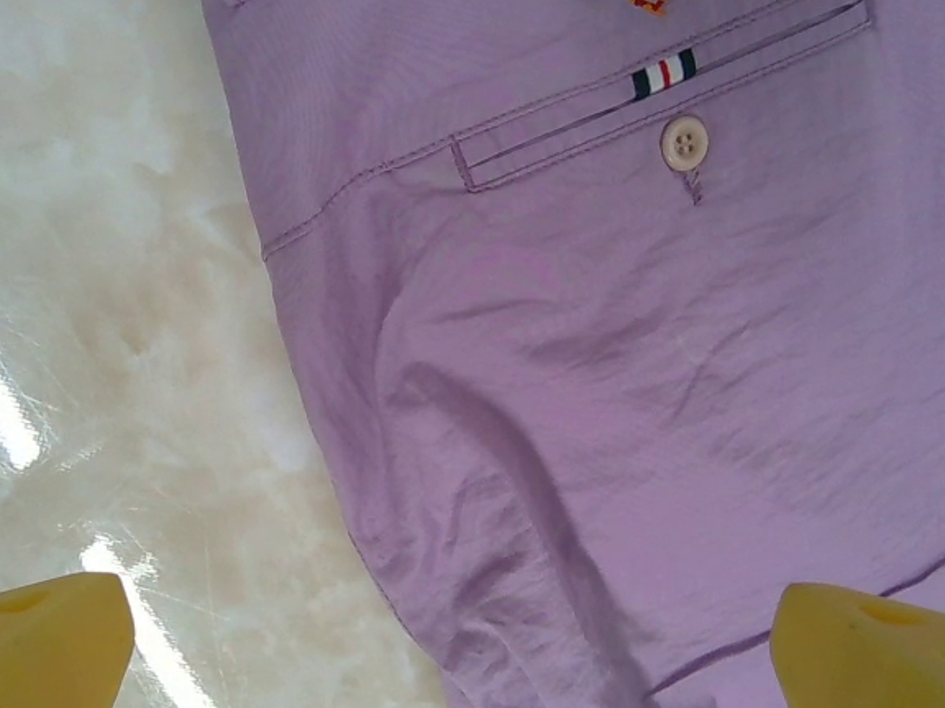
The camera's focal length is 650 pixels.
### Is the separation between the small white button and the tool tip below 0.07 m? Answer yes or no.
no

### The welt back pocket: how far in front of the fingers, along the direction the hand points in meters? Just the number.
0.133

### With respect to the gripper, is the welt back pocket located on the left or on the right?
right

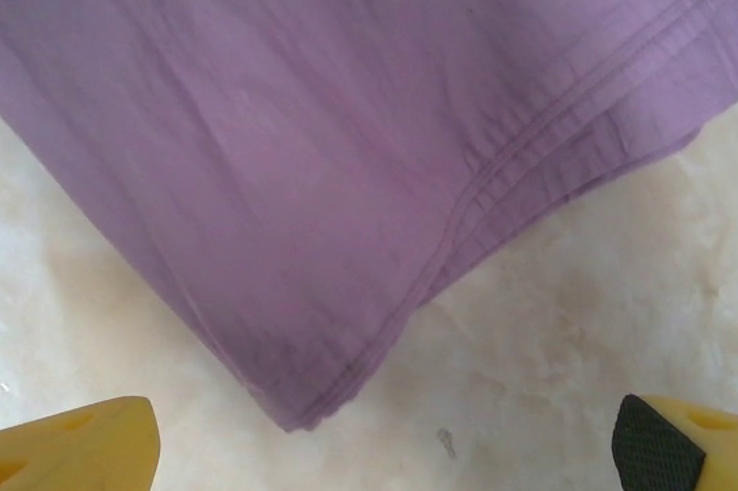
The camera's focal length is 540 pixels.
### Is the separation between the pants at (305,406) and the tool tip below 0.2 m? Answer yes or no.
yes

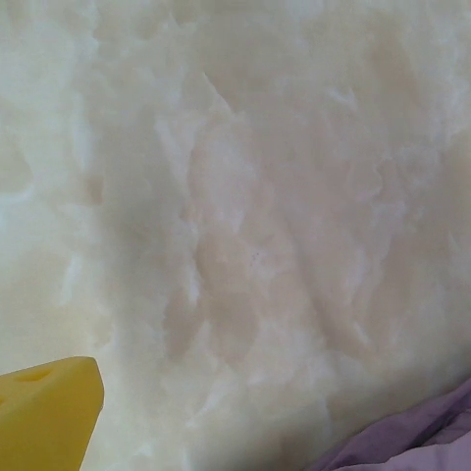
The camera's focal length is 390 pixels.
### Is the separation between the pants at (441,427) and the tool tip below 0.08 m? Answer yes or no.
no

